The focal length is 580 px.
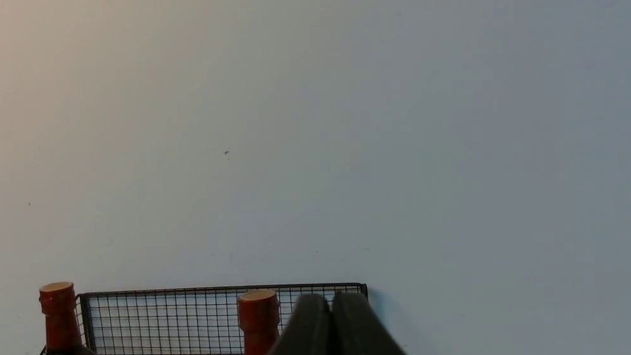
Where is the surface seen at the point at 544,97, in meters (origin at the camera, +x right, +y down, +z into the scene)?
(0.213, -0.075, 0.545)

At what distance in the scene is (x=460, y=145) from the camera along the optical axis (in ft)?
1.857

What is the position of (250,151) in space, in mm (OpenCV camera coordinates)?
(-69, -28, 610)

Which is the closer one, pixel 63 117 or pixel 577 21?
pixel 577 21

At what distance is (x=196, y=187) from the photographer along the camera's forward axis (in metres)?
0.631

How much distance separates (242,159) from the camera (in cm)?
61.3

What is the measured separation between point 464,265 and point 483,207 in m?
0.064

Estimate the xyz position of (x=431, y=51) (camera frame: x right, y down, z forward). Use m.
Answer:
(0.111, -0.121, 0.556)

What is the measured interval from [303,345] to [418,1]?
0.508m

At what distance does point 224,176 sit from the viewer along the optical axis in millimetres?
622

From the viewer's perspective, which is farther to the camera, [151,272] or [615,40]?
[151,272]

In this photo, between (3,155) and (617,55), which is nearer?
(617,55)

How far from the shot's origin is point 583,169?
1.800 feet

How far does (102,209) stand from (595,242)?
524mm

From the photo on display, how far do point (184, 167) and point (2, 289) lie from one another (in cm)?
30.1

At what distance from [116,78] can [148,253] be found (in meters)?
0.199

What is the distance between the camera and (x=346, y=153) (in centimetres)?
58.9

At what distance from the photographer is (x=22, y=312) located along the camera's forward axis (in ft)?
2.363

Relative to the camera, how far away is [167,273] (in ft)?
2.172

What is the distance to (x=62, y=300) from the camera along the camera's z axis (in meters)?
0.410

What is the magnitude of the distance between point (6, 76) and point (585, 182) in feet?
2.050
